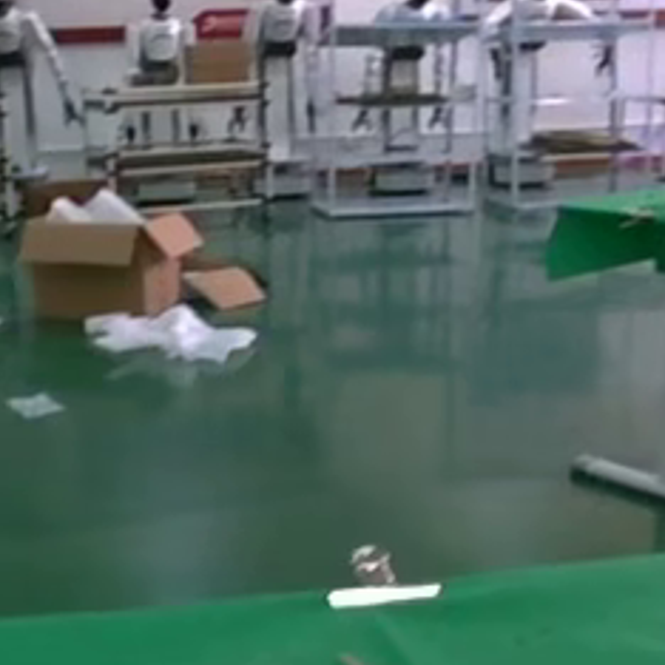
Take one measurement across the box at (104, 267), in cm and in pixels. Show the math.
Physical size ≈ 62.5 cm
Edges: (30, 271), (180, 264)
Size in the image = √((180 − 30)² + (271 − 264)²) = 150 px
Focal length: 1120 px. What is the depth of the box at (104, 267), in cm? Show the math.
Depth = focal length × physical size / size in the image = 1120 × 62.5 / 150 = 466.7 cm
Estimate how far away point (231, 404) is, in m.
3.617
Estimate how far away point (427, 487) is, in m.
2.939
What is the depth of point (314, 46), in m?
7.511
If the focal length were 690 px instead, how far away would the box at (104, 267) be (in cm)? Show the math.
Depth = focal length × physical size / size in the image = 690 × 62.5 / 150 = 287.5 cm
